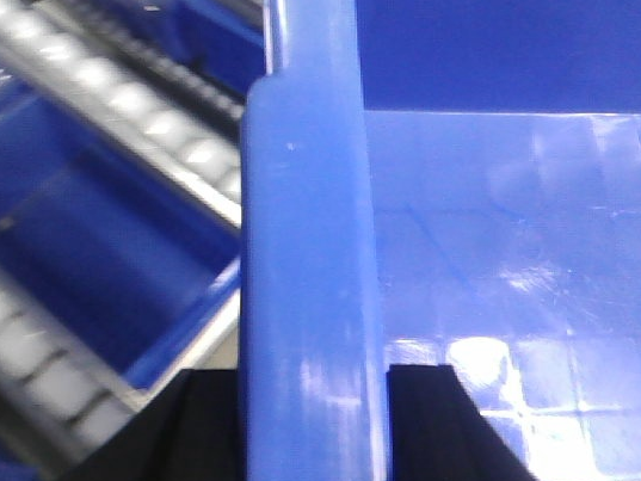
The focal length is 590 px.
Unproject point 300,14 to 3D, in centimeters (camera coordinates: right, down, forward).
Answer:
(-0.4, -4.2, 11.0)

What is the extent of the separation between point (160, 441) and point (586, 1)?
0.772 feet

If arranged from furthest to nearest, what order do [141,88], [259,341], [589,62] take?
[141,88] → [589,62] → [259,341]

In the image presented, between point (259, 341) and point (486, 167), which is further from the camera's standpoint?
point (486, 167)

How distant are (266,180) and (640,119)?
28.4 cm

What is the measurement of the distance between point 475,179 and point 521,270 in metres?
0.049

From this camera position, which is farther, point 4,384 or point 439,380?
point 4,384

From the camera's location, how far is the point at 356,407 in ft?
0.274

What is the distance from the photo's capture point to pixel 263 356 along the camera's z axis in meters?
0.086

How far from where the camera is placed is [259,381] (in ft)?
0.279

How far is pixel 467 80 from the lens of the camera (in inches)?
11.17

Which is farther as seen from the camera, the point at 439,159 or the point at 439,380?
the point at 439,159

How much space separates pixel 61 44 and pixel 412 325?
361 millimetres

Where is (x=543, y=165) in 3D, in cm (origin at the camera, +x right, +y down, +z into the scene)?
(11.3, -3.8, 30.2)

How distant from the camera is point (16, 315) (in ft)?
1.181

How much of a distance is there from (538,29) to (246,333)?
0.219 meters

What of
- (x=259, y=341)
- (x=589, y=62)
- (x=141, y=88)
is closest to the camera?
(x=259, y=341)

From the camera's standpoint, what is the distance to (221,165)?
1.344ft

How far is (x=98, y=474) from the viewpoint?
7.5 centimetres

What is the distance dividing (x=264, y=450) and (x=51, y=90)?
1.412 ft

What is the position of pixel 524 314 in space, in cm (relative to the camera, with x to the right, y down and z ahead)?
(9.4, 3.4, 27.7)

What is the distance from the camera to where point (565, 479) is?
258mm

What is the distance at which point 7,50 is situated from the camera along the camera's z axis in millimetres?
451
